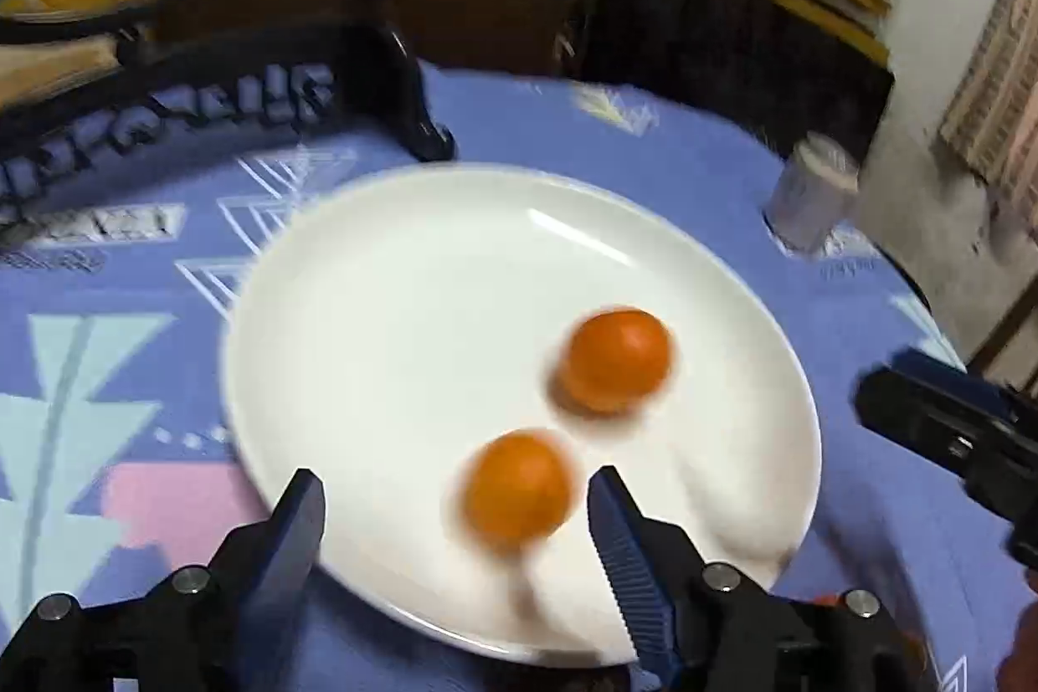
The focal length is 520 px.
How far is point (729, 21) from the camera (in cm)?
81.3
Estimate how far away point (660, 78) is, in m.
0.916
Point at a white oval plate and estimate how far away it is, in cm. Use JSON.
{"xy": [398, 330], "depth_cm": 22.7}
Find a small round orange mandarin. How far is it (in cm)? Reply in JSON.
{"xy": [617, 356], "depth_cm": 18.3}
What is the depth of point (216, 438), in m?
0.183
